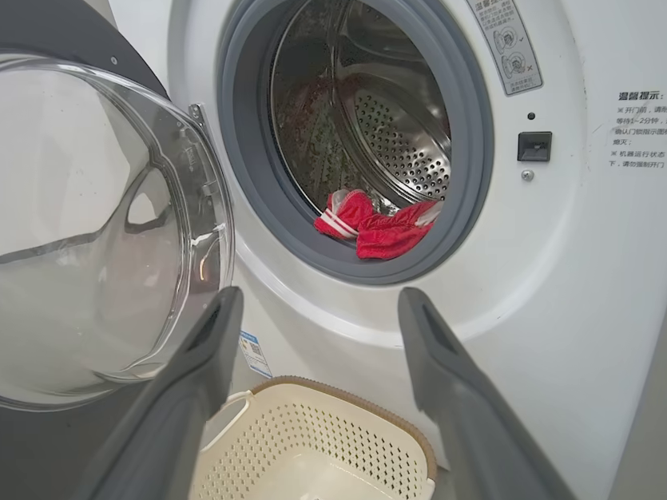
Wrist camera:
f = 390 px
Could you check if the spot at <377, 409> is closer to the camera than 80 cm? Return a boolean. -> True
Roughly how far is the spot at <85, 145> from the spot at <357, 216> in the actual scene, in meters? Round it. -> 0.32
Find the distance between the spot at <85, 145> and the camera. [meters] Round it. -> 0.29
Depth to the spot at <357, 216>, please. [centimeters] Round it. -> 51
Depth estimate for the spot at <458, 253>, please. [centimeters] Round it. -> 38
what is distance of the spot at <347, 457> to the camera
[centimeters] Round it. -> 57
